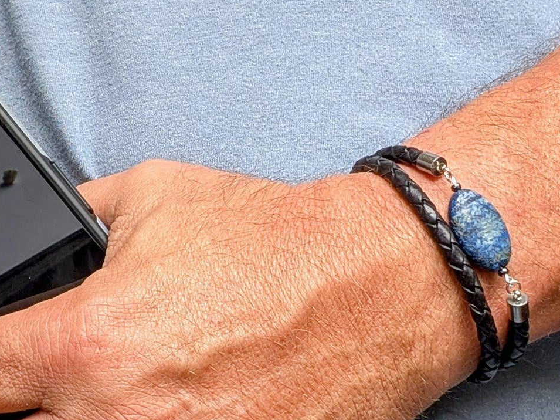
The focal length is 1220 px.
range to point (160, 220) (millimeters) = 352
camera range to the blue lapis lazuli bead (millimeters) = 346
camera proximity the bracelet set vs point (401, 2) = bracelet set
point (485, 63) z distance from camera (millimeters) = 408
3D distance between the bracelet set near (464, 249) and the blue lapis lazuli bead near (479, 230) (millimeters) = 7
